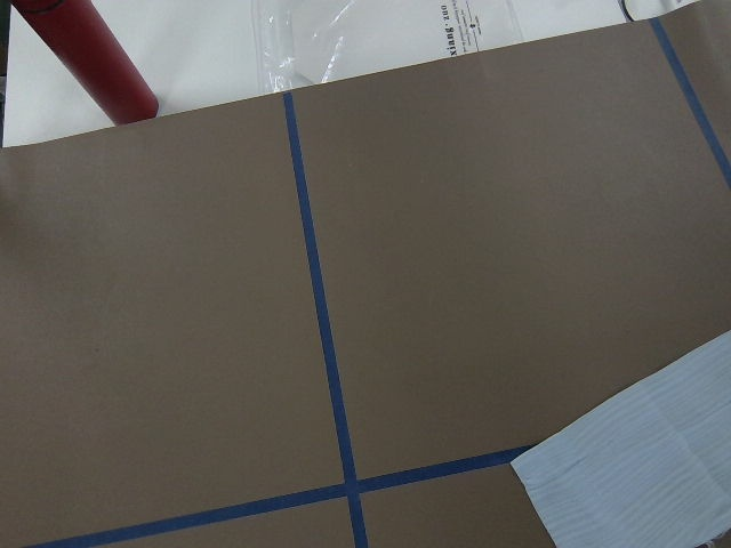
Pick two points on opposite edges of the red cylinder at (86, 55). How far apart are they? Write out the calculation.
True size ≈ 6.2 cm
Opposite edges: (69, 70), (112, 33)
Size in pixels = √((112 - 69)² + (70 - 33)²) = 57 px
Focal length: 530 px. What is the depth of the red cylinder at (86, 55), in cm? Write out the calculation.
Distance = focal length × true size / size in pixels = 530 × 6.2 / 57 = 57.6 cm
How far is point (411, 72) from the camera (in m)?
0.564
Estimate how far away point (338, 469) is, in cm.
43.9
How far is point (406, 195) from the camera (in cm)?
51.8
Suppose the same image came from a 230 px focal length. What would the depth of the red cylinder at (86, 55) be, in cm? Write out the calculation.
Distance = focal length × true size / size in pixels = 230 × 6.2 / 57 = 25.0 cm
